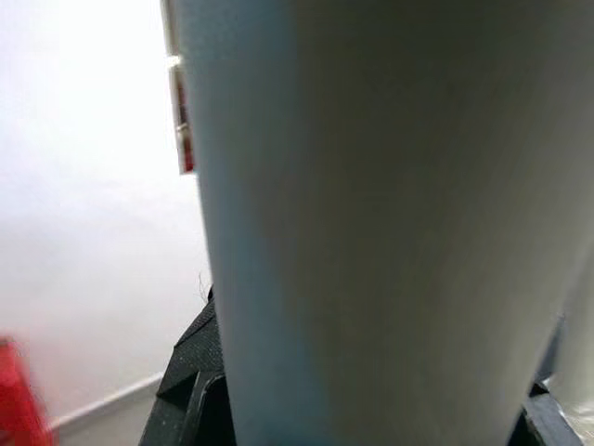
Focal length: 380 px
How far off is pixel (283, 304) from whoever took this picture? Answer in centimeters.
~5.9 centimeters
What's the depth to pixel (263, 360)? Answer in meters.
~0.062 meters
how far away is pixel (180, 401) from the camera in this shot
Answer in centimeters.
~6.6 centimeters
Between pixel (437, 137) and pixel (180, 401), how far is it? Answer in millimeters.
~62 millimeters
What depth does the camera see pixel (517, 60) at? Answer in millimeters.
~52 millimeters
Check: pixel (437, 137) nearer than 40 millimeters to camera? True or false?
false
